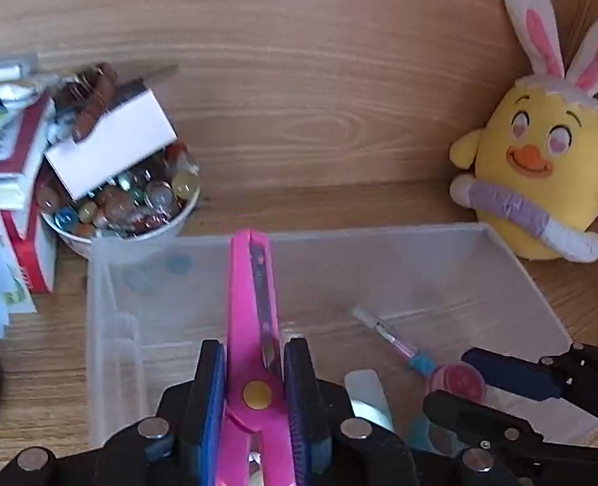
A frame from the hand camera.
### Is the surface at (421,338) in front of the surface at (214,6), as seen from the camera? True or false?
False

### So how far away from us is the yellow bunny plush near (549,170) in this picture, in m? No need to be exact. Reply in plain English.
Somewhere near 0.30 meters.

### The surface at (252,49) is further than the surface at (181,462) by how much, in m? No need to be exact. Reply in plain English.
Close to 0.20 meters.

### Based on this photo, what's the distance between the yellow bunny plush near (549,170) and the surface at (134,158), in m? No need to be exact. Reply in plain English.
~0.33 meters

